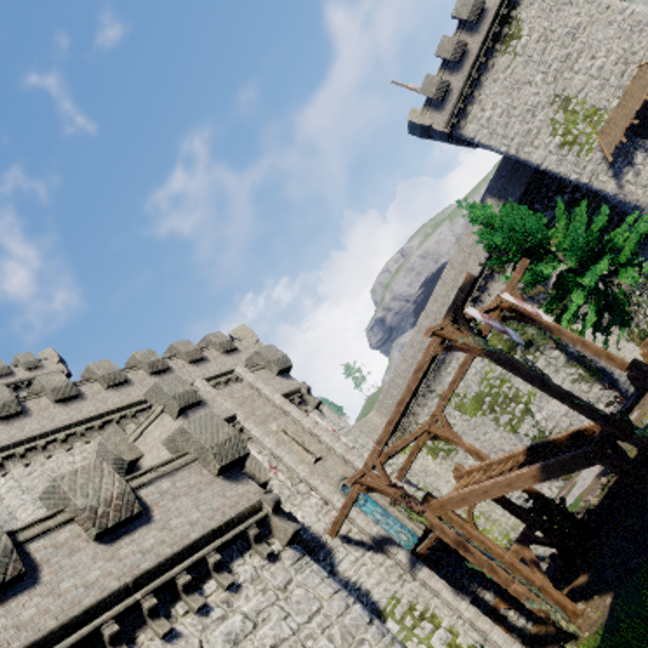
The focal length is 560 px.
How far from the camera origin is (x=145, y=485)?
46.2ft

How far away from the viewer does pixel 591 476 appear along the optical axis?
113ft

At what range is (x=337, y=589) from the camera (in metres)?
14.4

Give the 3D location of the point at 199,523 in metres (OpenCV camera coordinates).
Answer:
(-3.22, 5.09, 13.71)

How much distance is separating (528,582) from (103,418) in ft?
64.5

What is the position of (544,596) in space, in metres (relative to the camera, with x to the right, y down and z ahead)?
(6.55, 8.33, 17.57)

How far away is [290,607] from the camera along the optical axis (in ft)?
43.5

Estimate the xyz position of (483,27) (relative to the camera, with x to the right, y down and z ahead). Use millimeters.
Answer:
(10236, -19601, 39134)

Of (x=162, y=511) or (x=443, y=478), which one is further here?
(x=443, y=478)

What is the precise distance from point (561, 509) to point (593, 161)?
2428 centimetres

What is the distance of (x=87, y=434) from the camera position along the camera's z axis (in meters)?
25.6

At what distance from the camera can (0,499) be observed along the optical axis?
70.1 feet

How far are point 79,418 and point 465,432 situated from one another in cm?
3277

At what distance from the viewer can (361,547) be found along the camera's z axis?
21.5 meters

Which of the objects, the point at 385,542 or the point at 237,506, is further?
the point at 385,542

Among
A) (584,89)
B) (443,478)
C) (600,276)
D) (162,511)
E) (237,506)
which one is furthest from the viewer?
(443,478)

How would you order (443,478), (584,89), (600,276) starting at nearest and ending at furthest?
(600,276)
(584,89)
(443,478)

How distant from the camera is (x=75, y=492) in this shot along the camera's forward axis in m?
12.4

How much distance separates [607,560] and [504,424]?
27912 millimetres

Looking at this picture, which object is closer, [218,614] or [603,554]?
[218,614]

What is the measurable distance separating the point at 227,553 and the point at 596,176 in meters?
34.0

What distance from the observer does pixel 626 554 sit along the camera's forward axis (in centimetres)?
1767

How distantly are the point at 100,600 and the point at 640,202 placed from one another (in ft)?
121
